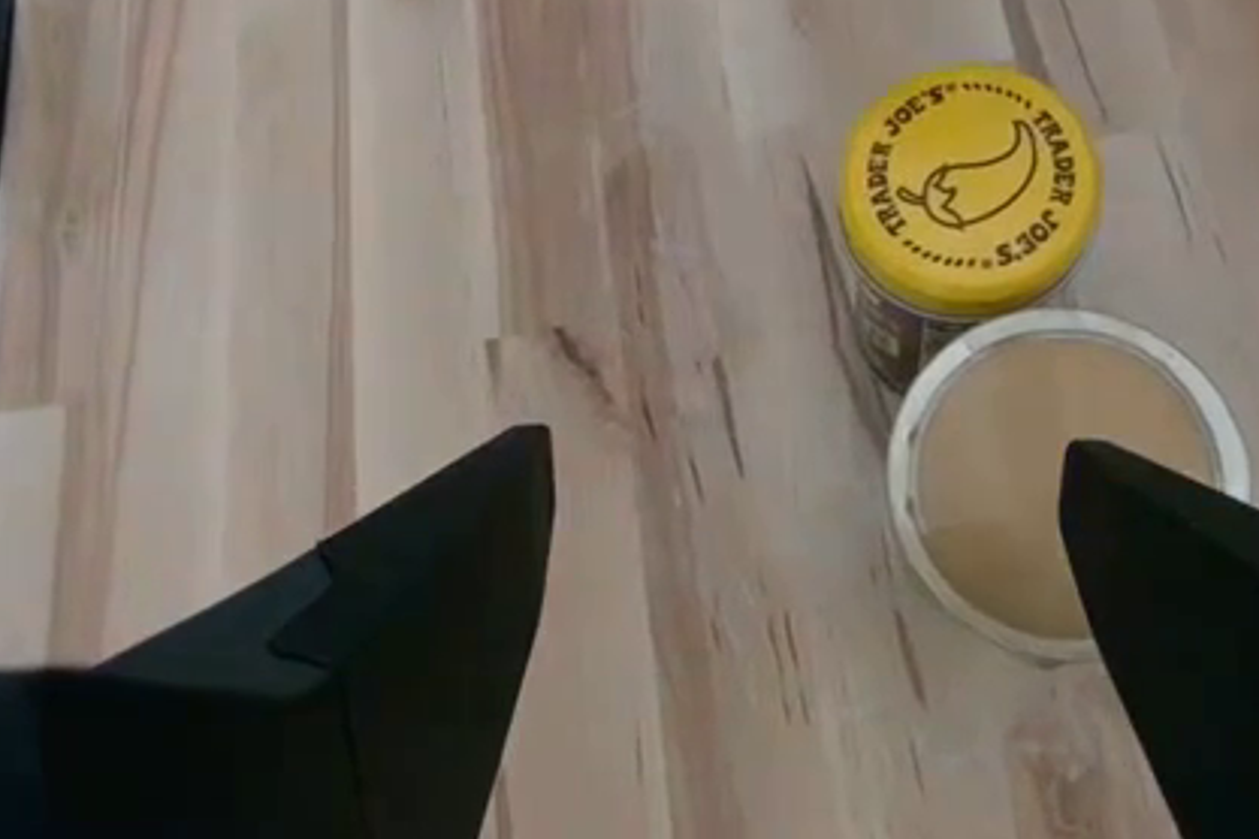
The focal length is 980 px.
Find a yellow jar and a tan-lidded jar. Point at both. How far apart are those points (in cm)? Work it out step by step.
Yellow jar: at (970, 182), depth ~ 18.0 cm
Tan-lidded jar: at (1058, 375), depth ~ 16.8 cm
Difference in the image plane ~ 3.7 cm
Depth difference = 18.0 - 16.8 = 1.2 cm
Straight-line distance = sqrt(difference in the image plane**2 + depth difference**2) = sqrt(3.7**2 + 1.2**2) = 3.9 cm
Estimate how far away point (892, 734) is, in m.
0.26
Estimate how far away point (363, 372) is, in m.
0.31
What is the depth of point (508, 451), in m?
0.10
